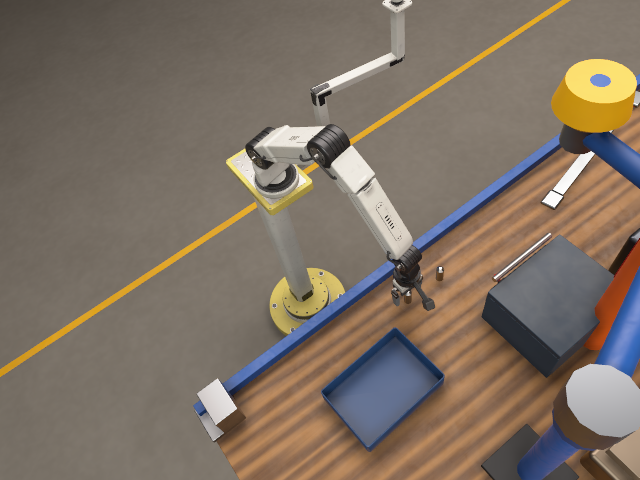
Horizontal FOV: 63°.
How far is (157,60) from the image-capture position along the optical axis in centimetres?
369.0

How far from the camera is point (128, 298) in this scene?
2.637 meters

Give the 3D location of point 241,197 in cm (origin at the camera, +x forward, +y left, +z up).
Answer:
(289.6, 43.2, 23.4)

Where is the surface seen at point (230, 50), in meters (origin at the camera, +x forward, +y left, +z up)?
(3.636, 0.619, 1.310)

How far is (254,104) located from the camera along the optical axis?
10.819 ft

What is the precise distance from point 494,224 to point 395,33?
2.057 ft

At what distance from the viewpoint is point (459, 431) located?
1278 mm

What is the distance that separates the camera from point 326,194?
282.4cm

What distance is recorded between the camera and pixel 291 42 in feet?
11.777

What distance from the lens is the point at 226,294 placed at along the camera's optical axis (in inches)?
101.20

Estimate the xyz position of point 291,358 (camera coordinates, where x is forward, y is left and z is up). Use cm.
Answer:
(144.1, 7.8, -32.5)

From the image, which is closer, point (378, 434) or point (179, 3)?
point (378, 434)

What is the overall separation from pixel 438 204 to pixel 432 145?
40.8 centimetres

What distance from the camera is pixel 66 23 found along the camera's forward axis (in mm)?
4119

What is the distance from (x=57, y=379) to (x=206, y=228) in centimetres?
100.8

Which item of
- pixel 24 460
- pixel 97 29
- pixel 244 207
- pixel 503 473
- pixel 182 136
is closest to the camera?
pixel 503 473

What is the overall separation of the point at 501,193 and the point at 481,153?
4.157ft

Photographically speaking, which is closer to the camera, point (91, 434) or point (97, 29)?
point (91, 434)

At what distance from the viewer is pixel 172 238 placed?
2.806 meters

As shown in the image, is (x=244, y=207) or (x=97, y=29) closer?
(x=244, y=207)

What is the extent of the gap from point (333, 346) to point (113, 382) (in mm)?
1414

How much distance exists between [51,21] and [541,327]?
439.7cm

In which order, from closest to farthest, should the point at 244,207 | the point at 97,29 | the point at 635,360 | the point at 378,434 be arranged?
1. the point at 635,360
2. the point at 378,434
3. the point at 244,207
4. the point at 97,29
